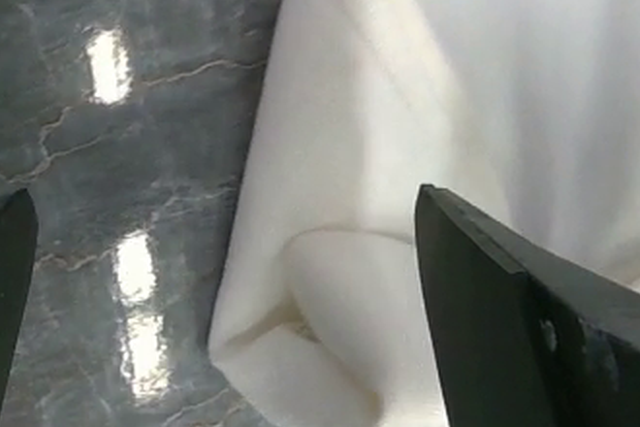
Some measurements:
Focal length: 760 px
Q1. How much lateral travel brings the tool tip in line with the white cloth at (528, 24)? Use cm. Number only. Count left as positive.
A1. -9

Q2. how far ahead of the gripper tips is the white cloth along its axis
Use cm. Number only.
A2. 9

